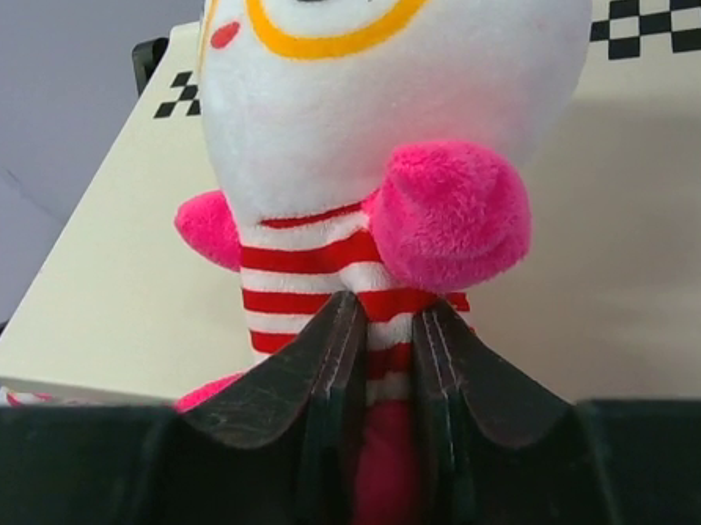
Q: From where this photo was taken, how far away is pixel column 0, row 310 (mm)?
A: It's 1023 mm away.
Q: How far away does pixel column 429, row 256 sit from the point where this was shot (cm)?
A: The camera is 11.0 cm from pixel column 429, row 256.
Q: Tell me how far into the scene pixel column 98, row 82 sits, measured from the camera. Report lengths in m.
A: About 0.695 m from the camera.
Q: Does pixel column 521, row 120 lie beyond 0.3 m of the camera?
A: No.
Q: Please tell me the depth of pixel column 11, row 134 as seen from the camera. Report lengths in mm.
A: I'd estimate 871 mm.
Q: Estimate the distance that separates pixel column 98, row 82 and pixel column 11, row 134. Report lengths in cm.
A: Straight line: 25.8 cm.
